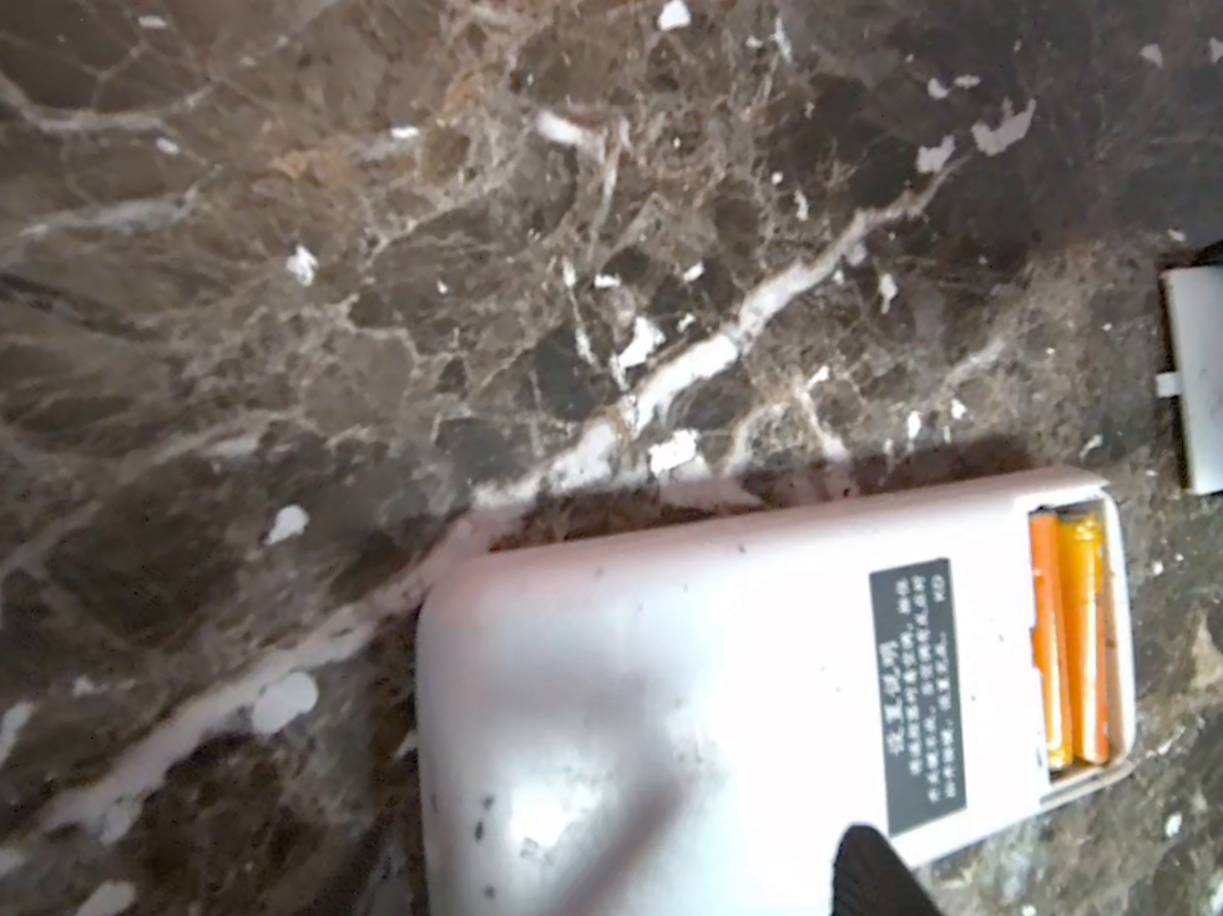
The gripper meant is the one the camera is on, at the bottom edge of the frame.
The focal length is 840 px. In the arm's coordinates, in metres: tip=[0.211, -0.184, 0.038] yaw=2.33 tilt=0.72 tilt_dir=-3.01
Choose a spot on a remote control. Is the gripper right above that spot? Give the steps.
Remote control: pixel (673, 707)
Going straight down, the gripper lands at: (569, 846)
Offset right in the image: about 0.014 m
Offset up in the image: about 0.014 m
Image right, in the arm's axes = (cos(yaw), sin(yaw)) = (cos(2.33), sin(2.33)) = (-0.688, 0.725)
Image up, in the arm's axes = (-sin(yaw), cos(yaw)) = (-0.725, -0.688)
Move = offset right * image right + offset up * image up = 0.014 * (-0.688, 0.725) + 0.014 * (-0.725, -0.688) = (-0.020, 0.001) m
Target = tip + move = (0.211, -0.184) + (-0.020, 0.001) = (0.191, -0.183) m
Distance to move = sqrt((-0.020)^2 + 0.001^2) = 0.02002 m
Lined up (within 0.02 m)? 0.02002 >= 0.02, so no
